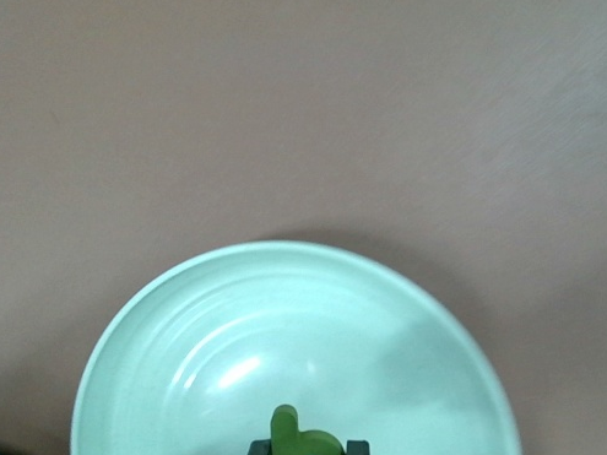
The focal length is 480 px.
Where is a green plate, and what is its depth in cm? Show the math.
Location: (255, 326)
Edge pixels: (81, 383), (500, 386)
Span in pixels = √((500 - 81)² + (386 - 383)²) = 419 px
Physical span ≈ 18.1 cm
Distance from the camera = focal length · physical span / span in pixels = 480 · 18.1 / 419 = 20.7 cm
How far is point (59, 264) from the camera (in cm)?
24.1
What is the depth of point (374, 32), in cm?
20.6
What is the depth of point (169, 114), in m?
0.225
